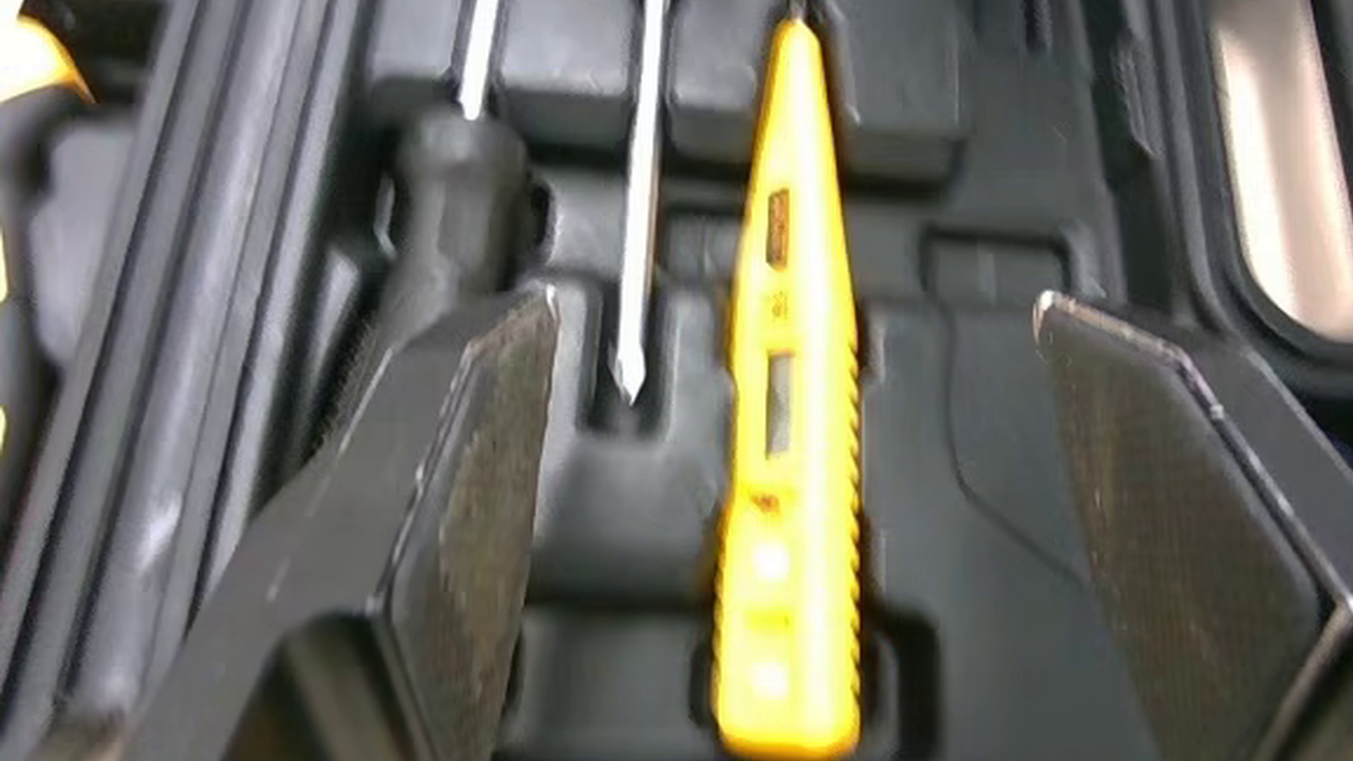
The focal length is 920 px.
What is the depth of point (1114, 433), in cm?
8.3
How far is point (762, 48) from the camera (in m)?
0.15
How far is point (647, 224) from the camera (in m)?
0.14
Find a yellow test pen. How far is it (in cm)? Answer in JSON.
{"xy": [783, 470], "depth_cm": 12.8}
